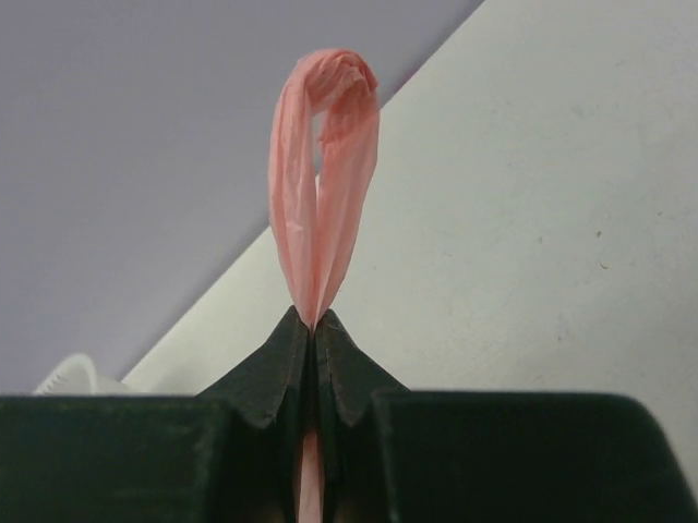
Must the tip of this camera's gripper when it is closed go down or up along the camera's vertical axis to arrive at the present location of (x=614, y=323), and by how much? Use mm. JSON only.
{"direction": "down", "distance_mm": 27}

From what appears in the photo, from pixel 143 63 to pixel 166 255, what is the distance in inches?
10.77

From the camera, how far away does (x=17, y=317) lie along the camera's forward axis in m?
0.66

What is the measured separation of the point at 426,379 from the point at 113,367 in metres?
0.59

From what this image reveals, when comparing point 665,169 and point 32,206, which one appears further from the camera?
point 32,206

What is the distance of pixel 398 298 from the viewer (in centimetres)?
49.0

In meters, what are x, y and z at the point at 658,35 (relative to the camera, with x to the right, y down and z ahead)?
(0.276, -0.203, 0.436)

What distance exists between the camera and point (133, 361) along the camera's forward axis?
0.79 m

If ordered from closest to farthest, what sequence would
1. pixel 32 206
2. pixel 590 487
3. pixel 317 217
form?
pixel 590 487 < pixel 317 217 < pixel 32 206

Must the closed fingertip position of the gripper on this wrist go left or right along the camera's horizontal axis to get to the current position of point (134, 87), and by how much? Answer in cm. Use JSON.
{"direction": "left", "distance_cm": 23.7}

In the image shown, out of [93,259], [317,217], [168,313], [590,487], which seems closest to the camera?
[590,487]

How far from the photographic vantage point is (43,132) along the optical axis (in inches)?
20.60

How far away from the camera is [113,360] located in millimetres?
770

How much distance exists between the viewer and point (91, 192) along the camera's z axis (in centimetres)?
58.8

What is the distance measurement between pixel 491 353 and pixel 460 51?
0.40 m

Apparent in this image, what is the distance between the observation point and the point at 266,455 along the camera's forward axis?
0.148 feet

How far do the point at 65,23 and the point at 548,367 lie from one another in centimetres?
56.4

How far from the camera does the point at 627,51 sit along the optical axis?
44.9cm

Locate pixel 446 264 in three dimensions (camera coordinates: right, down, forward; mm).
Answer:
(95, 3, 471)

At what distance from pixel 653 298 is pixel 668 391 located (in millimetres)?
66

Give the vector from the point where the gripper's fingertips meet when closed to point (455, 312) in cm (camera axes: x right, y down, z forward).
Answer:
(10.9, 2.8, 29.1)

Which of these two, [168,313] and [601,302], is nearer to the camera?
[601,302]

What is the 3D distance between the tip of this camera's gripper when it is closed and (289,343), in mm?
41

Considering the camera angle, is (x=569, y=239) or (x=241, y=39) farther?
(x=241, y=39)

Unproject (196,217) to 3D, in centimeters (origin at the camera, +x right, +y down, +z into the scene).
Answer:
(-21.9, -6.3, 66.6)

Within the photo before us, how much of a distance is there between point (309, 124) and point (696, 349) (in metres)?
0.32

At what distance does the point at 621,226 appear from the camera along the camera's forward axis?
381 millimetres
